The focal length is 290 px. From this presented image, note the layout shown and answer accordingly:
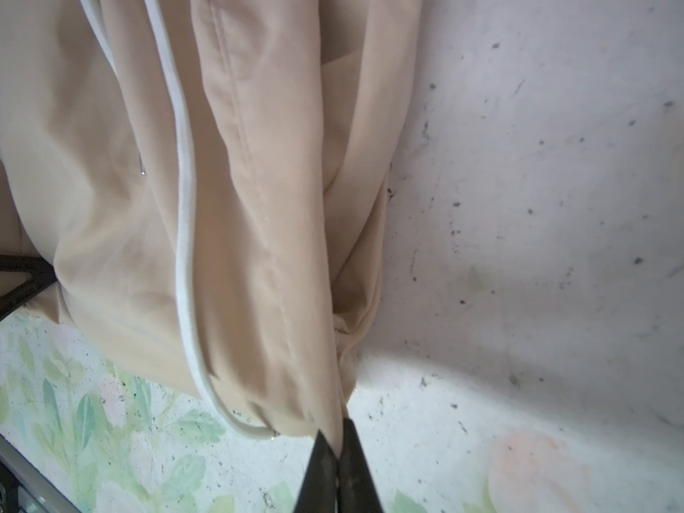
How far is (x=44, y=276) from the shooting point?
7.89 inches

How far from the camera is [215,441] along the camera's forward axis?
0.175 m

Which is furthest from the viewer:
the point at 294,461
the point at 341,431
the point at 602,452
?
the point at 294,461

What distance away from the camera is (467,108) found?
0.112m

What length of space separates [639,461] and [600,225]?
78mm

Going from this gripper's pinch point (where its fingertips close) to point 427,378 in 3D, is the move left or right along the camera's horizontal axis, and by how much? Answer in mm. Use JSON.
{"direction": "right", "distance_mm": 40}

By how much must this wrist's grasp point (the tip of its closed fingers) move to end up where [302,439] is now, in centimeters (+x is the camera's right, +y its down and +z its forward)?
(-1.9, 3.7, 5.9)

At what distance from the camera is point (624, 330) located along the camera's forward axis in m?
0.098

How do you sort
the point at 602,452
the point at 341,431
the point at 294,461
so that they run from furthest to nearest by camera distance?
the point at 294,461 → the point at 602,452 → the point at 341,431

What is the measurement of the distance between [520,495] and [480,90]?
0.148 m

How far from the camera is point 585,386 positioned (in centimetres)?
10.3

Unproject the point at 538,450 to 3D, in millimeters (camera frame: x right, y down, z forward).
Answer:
(76, 70, 109)

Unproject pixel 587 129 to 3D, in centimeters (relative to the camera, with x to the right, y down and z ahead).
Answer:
(8.1, -3.9, 9.9)

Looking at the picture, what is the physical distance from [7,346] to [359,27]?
413mm

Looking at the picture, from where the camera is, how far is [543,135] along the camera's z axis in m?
0.104

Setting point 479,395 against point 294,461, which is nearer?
point 479,395

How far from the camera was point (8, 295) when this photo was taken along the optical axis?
0.184m

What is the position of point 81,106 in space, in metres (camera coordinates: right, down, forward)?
(-0.144, -0.077, 0.160)

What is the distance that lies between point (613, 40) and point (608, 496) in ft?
0.477

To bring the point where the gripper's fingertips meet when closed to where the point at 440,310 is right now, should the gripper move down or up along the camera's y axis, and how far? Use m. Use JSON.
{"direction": "up", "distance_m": 0.034}

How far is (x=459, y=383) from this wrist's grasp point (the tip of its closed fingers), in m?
0.058

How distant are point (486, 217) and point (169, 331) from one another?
0.490ft

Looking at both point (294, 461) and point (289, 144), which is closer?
point (289, 144)

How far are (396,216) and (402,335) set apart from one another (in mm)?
49

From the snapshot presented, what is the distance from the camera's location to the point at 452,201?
11.6cm

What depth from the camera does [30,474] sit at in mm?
285
